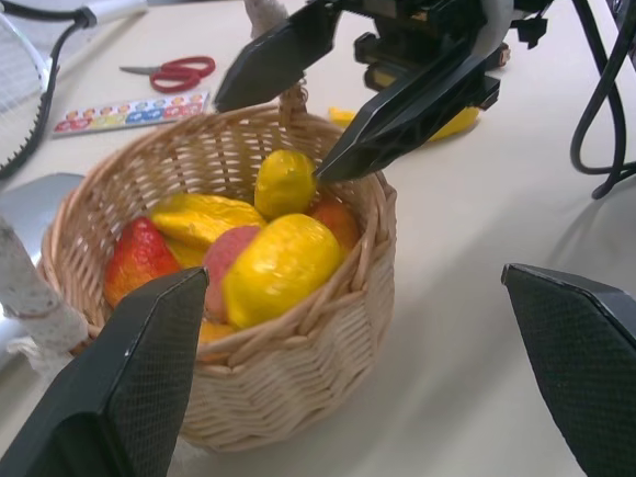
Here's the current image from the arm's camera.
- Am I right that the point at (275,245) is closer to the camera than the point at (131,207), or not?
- Yes
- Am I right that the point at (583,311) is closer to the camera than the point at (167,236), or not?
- Yes
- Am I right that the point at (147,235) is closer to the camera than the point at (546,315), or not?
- No
